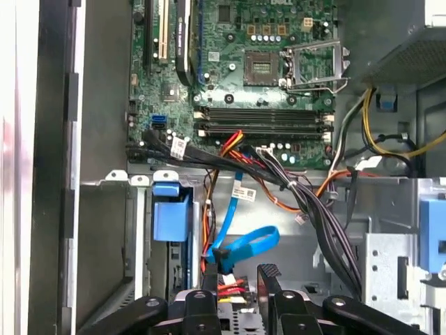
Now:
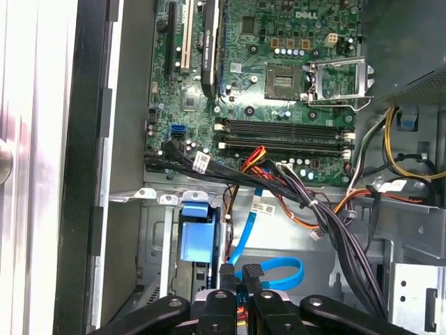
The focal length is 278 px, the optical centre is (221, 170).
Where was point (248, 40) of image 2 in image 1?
[225, 29]
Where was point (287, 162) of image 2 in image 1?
[267, 146]
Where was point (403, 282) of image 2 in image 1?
[375, 251]
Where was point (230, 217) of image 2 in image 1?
[210, 202]
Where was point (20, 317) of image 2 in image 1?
[11, 315]
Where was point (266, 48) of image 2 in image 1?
[243, 36]
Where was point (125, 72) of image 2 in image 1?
[97, 61]
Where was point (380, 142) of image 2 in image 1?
[359, 124]
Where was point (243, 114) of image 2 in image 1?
[223, 101]
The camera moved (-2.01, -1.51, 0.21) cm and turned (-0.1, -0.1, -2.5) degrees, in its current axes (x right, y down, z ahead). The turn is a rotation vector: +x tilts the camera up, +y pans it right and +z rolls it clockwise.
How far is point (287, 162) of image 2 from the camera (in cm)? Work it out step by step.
Match in image 1: (267, 146)
Lens distortion: small
Without the rotation = (267, 146) rotated by (0.1, 0.1, 2.5) degrees = (269, 148)
Parallax in x = 269 - 287 = -18 px
Pixels from centre = 269 - 221 = 48 px
Depth = (focal length × move right - pixels from centre × move ahead) / parallax = (278 × (-2.01) - 48 × 0.21) / (-18) = (-558.78 - 10.08) / (-18) = -568.86 / (-18) = 31.6 cm
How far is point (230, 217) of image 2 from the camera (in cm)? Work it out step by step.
Match in image 1: (210, 202)
Lens distortion: small
Without the rotation = (210, 202) rotated by (0.1, 0.1, 2.5) degrees = (209, 201)
Parallax in x = 209 - 230 = -21 px
Pixels from centre = 209 - 221 = -12 px
Depth = (focal length × move right - pixels from centre × move ahead) / parallax = (278 × (-2.01) - (-12) × 0.21) / (-21) = (-558.78 - (-2.52)) / (-21) = -556.26 / (-21) = 26.5 cm
